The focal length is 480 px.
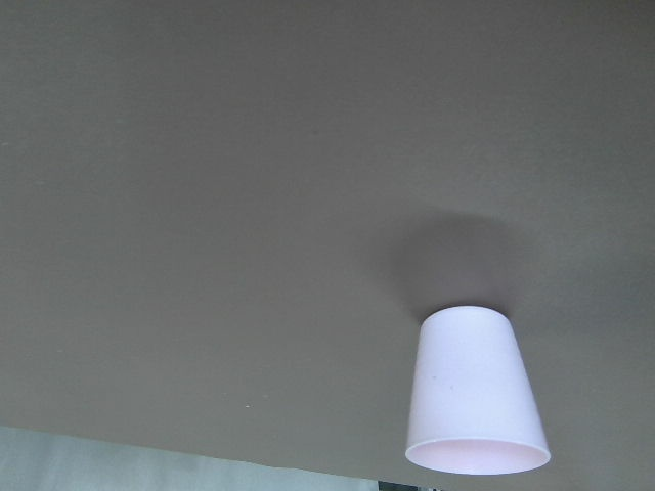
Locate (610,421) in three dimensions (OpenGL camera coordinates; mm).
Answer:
(261, -161, -438)

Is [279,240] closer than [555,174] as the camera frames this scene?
No

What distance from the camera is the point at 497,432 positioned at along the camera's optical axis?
0.232m

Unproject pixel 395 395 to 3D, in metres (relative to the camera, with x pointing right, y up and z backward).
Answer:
(0.061, -0.133, -0.429)

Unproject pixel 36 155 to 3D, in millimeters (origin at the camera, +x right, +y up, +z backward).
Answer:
(-138, 44, -225)

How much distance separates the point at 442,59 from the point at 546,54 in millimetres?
35

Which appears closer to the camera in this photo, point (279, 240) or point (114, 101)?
point (114, 101)

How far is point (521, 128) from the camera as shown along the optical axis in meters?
0.190

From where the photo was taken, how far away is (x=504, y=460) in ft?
0.940

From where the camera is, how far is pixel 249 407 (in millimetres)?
487

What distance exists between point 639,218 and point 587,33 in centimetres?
10.7

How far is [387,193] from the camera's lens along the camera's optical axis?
225 millimetres

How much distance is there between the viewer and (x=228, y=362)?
400mm

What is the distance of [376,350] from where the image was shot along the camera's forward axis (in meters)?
0.358

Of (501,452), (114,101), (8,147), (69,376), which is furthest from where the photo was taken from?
(69,376)

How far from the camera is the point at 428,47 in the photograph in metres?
0.166

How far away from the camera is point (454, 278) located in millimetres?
276

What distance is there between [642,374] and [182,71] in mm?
377

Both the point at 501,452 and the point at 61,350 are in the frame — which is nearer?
the point at 501,452

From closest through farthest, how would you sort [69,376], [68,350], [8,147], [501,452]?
[8,147] < [501,452] < [68,350] < [69,376]

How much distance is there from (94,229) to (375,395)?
11.03 inches

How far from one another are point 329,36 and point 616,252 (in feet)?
0.606

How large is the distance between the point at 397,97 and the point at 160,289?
8.17 inches
